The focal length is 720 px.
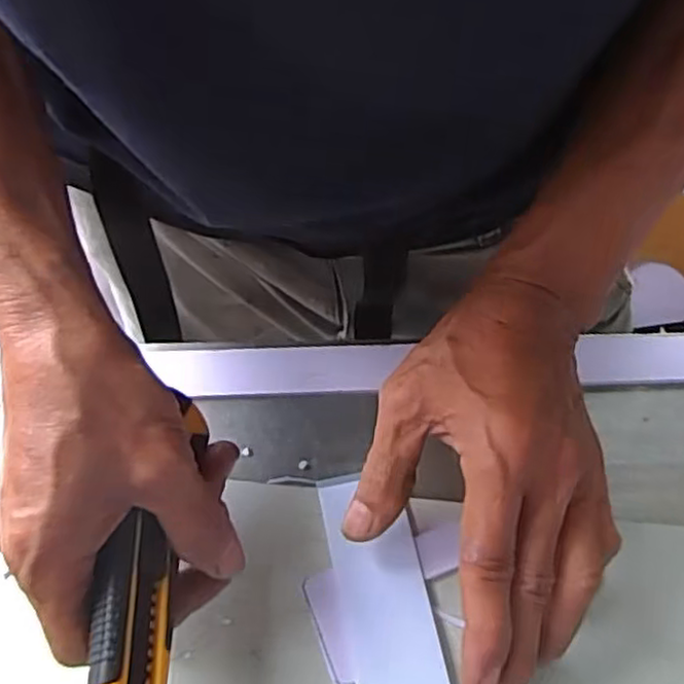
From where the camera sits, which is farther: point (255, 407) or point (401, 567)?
point (255, 407)

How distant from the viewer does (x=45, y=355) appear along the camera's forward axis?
0.816 feet

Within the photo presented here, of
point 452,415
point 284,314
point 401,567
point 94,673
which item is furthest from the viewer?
point 284,314

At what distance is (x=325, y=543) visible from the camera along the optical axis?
325mm

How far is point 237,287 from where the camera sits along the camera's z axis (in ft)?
1.481

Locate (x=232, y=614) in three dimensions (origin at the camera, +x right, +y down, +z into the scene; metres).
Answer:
(-0.048, 0.121, 0.314)

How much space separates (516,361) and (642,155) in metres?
0.098

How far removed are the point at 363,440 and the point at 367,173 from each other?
14.3 cm

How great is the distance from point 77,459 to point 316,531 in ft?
0.409

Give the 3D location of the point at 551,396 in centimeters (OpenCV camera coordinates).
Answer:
(8.3, 2.1, 27.7)

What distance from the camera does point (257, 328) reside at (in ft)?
1.748

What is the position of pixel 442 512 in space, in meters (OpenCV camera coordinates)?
(0.047, 0.080, 0.330)

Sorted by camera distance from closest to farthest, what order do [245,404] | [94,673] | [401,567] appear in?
[94,673] → [401,567] → [245,404]

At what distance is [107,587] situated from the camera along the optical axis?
0.254 meters

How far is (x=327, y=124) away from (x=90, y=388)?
12.6cm

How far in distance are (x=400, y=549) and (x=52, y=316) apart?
0.176 m

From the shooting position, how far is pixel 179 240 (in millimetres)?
412

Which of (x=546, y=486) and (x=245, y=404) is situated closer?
(x=546, y=486)

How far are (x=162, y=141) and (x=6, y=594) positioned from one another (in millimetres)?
213

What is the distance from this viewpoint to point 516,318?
0.967 feet

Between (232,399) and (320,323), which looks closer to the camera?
(232,399)

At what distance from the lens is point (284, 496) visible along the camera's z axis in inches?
13.43

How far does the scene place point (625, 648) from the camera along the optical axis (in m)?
0.296
